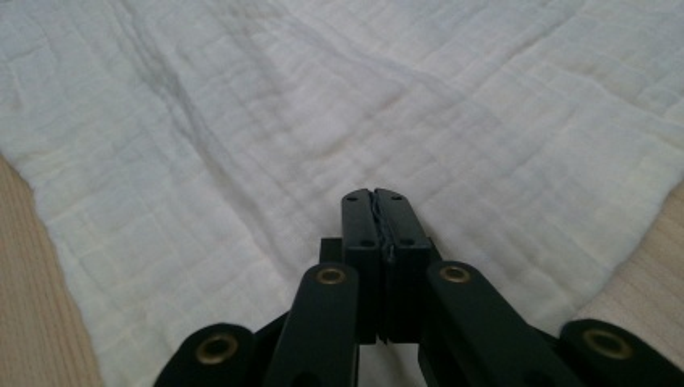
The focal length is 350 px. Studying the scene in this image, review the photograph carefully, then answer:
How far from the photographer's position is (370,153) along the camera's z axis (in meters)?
0.13

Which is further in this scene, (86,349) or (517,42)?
(517,42)

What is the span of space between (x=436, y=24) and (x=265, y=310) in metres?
0.13

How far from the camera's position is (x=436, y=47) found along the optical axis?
14.4 centimetres

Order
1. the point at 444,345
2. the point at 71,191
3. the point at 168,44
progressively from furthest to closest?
the point at 168,44 → the point at 71,191 → the point at 444,345

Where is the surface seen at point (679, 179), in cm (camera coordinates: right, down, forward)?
(10.9, -0.4, 11.2)

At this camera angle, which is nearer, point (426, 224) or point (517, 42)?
point (426, 224)

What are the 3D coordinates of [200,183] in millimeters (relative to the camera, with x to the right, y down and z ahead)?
(-51, -4, 128)

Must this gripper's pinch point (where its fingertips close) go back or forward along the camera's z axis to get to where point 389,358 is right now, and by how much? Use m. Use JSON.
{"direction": "back", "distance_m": 0.030}

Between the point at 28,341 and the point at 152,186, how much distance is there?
6.1 centimetres

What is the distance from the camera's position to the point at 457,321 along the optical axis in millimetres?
56

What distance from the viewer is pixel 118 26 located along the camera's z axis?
0.17 metres

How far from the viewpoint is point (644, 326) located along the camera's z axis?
3.79 inches

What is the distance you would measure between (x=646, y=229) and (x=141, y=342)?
0.16 m

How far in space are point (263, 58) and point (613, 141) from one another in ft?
0.45

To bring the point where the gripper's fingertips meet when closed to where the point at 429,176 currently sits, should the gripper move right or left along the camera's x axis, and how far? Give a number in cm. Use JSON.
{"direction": "right", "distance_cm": 2.2}

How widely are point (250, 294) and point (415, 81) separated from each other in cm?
9.9

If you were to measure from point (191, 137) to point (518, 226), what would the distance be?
0.401 feet

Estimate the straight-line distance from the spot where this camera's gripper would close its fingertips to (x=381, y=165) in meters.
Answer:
0.02

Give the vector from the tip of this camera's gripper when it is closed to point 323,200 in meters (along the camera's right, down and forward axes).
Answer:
(-0.015, -0.004, 0.008)

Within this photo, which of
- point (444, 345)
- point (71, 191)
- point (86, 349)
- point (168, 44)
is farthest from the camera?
point (168, 44)

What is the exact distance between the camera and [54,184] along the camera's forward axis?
0.440 ft

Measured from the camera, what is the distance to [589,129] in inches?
4.82

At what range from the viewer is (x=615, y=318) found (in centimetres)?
9.8

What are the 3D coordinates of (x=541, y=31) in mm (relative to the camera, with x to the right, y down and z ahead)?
(81, -66, 142)

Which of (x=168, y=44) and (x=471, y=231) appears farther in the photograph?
(x=168, y=44)

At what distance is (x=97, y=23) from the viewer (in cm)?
17.0
